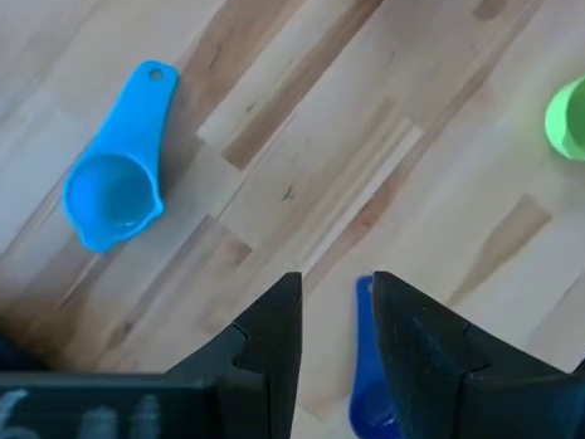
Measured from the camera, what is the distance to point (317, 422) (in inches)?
12.98

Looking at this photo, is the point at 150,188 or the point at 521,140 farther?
the point at 521,140

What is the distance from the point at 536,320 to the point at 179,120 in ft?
1.075

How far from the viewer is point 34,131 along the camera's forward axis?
0.303 m

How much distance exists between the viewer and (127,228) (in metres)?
0.284

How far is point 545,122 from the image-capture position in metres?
0.315

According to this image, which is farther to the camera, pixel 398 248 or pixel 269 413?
pixel 398 248

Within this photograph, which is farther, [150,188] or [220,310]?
[220,310]

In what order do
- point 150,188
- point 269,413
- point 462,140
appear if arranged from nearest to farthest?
point 269,413 < point 150,188 < point 462,140

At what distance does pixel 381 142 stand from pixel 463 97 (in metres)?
0.073

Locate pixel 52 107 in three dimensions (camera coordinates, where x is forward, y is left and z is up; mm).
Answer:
(302, 176, 82)

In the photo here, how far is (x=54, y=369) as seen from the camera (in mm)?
319

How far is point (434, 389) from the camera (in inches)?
2.70

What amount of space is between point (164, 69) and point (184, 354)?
0.709 ft

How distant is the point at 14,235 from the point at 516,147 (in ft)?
1.287

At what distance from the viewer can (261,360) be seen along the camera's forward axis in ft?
0.200

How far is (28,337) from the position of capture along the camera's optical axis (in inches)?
12.43

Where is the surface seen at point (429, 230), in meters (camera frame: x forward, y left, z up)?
(0.320, -0.109, -0.009)

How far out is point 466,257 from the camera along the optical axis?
0.322 m

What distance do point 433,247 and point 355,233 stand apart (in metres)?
0.064

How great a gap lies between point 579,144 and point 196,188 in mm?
298

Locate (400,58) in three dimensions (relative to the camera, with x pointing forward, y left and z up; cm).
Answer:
(30.8, -8.3, 12.3)

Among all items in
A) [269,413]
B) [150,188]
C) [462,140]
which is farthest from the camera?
[462,140]
